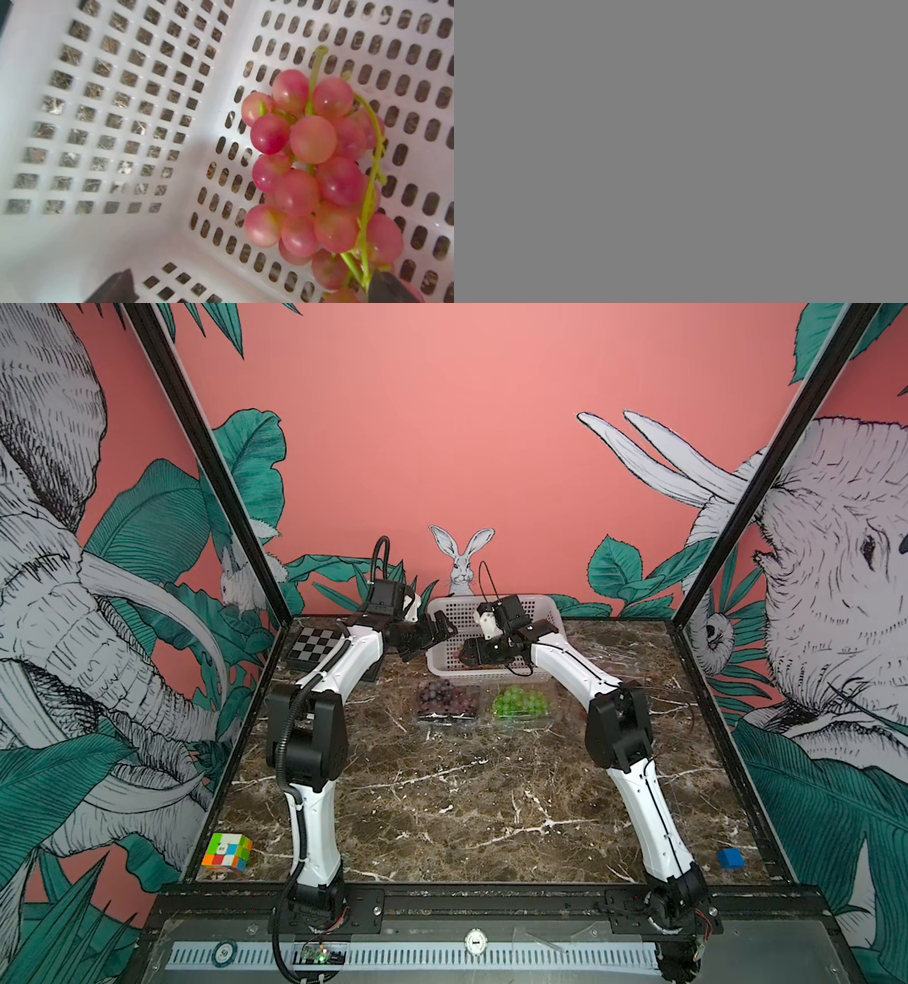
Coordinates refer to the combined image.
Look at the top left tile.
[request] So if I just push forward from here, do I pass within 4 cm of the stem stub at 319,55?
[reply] No
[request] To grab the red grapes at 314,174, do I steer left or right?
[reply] I'm going with right.
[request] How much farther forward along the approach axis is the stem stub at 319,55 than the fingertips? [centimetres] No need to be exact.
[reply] 10 cm or so.
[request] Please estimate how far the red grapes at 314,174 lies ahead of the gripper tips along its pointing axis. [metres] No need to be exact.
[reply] It's 0.04 m.
